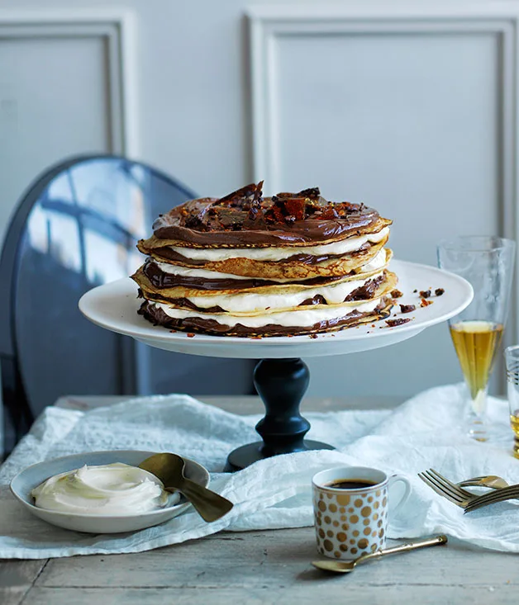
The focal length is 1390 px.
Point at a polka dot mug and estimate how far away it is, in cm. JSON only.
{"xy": [354, 509], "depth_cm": 91.8}
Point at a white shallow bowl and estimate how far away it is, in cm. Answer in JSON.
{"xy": [98, 521], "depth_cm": 94.6}
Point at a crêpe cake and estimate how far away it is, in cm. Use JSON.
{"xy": [266, 264], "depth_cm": 101.9}
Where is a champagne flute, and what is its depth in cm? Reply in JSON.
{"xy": [479, 313], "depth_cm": 116.7}
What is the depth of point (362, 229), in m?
1.05
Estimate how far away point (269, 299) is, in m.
1.02
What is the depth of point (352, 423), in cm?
123.3
